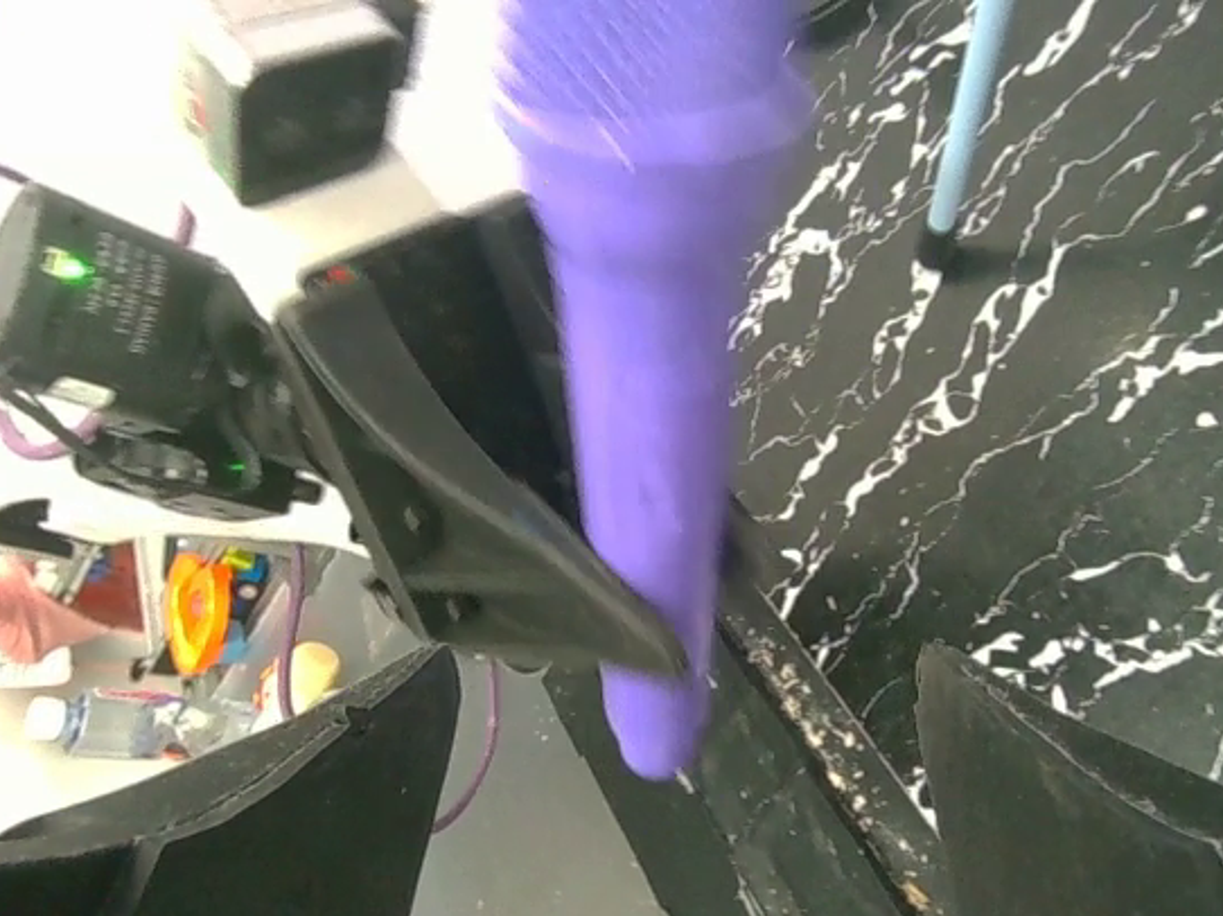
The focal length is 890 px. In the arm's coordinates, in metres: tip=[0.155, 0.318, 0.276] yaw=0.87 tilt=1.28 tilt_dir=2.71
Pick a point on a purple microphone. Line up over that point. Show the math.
Purple microphone: pixel (655, 113)
Where the gripper would land: (1143, 761)
Gap right in the image ~ 0.027 m, after correcting for the viewing angle (in raw pixels, the point is left of the landing spot)
Gap up in the image ~ 0.074 m
Image right, in the arm's axes = (cos(yaw), sin(yaw)) = (cos(0.87), sin(0.87)) = (0.645, 0.764)
Image up, in the arm's axes = (-sin(yaw), cos(yaw)) = (-0.764, 0.645)
Move = gap right * image right + gap up * image up = 0.027 * (0.645, 0.764) + 0.074 * (-0.764, 0.645) = (-0.039, 0.068) m
Target = tip + move = (0.155, 0.318) + (-0.039, 0.068) = (0.116, 0.386) m
Length of the move = sqrt((-0.039)**2 + 0.068**2) = 0.078 m
Already lined up (within 0.02 m)? 0.078 >= 0.02, so no
